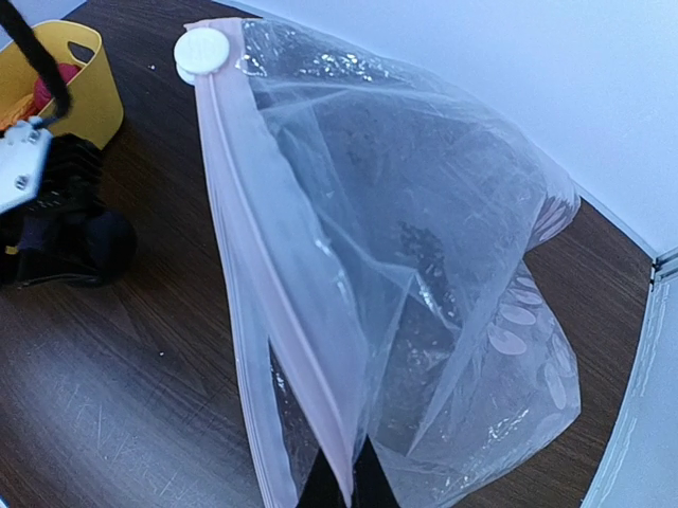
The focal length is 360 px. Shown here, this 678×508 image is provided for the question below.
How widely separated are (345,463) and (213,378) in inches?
9.77

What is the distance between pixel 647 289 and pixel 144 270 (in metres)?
0.611

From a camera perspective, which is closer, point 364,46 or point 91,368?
point 91,368

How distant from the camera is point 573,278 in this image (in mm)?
357

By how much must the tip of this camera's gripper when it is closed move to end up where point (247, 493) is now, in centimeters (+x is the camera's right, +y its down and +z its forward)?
(-8.4, 15.1, 15.8)

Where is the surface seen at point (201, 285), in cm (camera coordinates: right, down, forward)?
(-13.0, 3.0, 31.1)

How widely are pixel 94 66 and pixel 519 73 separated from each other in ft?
1.511

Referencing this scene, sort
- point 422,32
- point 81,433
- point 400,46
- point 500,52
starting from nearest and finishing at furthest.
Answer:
point 81,433, point 500,52, point 422,32, point 400,46

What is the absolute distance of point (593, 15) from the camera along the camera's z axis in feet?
0.810

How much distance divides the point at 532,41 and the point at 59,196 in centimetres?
44.7

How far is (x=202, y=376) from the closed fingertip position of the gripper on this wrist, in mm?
233

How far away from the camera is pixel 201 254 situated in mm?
321

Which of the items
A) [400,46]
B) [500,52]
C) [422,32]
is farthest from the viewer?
[400,46]

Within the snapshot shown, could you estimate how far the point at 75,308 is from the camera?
0.935 ft

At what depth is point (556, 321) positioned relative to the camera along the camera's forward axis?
13.23 inches

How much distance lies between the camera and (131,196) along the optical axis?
0.334 m

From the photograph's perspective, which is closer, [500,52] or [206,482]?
[206,482]

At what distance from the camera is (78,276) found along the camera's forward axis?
0.697ft

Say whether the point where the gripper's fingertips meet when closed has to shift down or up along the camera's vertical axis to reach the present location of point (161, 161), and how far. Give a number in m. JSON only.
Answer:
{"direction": "up", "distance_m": 0.154}

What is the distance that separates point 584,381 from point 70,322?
539 mm

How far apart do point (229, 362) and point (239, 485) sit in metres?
0.110

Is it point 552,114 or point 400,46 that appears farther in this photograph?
point 400,46

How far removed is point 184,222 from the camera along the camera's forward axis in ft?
1.084

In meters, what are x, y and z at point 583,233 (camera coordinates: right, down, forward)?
(0.300, -0.023, 0.382)

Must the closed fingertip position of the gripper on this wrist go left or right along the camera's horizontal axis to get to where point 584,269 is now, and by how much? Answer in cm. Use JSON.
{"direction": "right", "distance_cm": 28.5}

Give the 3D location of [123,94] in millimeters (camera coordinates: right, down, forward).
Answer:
(-293, -209, 383)

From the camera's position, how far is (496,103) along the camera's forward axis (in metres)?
0.407
